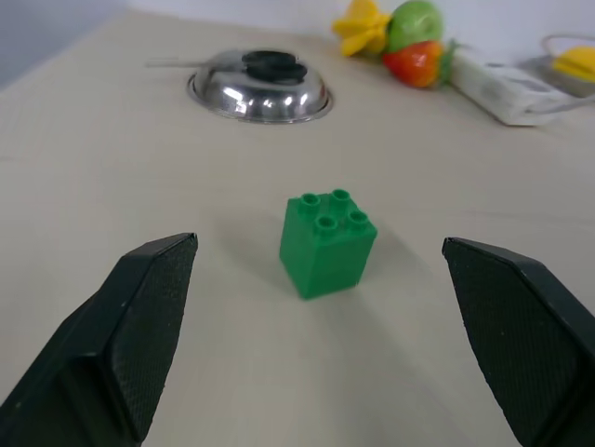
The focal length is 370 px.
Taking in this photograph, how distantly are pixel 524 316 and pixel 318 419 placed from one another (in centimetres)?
9.0

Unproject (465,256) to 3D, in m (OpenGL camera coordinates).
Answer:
(0.043, -0.008, -0.093)

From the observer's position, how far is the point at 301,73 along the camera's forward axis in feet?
1.134

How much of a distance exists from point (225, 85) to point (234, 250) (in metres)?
0.202

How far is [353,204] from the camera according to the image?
17.9cm

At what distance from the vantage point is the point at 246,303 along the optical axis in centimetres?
17.2

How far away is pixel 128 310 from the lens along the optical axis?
2.45 inches

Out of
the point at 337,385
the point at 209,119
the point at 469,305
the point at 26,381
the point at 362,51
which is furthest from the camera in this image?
the point at 362,51

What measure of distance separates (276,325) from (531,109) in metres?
0.384

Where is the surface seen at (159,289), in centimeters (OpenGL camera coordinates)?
(-2.8, -1.3, -7.4)

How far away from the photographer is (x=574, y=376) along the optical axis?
0.059 metres

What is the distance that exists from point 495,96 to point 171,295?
17.15 inches

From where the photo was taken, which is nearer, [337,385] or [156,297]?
[156,297]

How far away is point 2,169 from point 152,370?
227 millimetres

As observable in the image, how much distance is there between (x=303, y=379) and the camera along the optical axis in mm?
145

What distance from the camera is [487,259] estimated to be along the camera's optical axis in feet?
0.272

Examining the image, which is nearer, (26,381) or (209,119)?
(26,381)

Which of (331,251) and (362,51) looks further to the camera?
(362,51)

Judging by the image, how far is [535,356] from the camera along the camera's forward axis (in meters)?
0.066

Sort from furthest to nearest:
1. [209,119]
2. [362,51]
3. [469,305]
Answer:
[362,51] → [209,119] → [469,305]

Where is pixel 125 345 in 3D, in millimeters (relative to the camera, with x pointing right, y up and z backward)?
(-29, -20, -61)

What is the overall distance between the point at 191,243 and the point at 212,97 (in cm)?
26.8

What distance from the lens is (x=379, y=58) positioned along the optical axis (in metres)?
0.483
